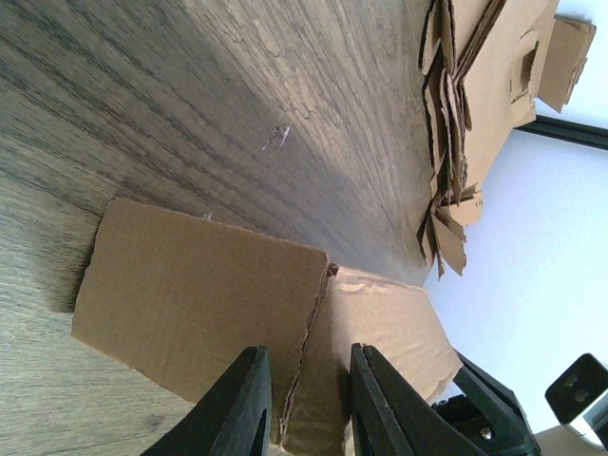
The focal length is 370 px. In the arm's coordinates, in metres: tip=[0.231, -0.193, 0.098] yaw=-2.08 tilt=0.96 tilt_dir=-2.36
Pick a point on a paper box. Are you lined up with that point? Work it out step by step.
Paper box: pixel (182, 290)
Spot straight below the gripper: (310, 366)
Offset right in the picture: about -0.003 m
Offset up in the picture: about 0.003 m
Picture right, in the arm's axes = (cos(yaw), sin(yaw)) = (cos(-2.08), sin(-2.08)) = (-0.487, -0.873)
Picture up, in the arm's axes = (-sin(yaw), cos(yaw)) = (0.873, -0.487)
Move = offset right * picture right + offset up * picture up = -0.003 * (-0.487, -0.873) + 0.003 * (0.873, -0.487) = (0.004, 0.001) m
New position = tip + move = (0.231, -0.193) + (0.004, 0.001) = (0.235, -0.192) m
Distance to move = sqrt(0.004^2 + 0.001^2) = 0.004 m
Lined up (within 0.02 m)? 0.004 < 0.02, so yes
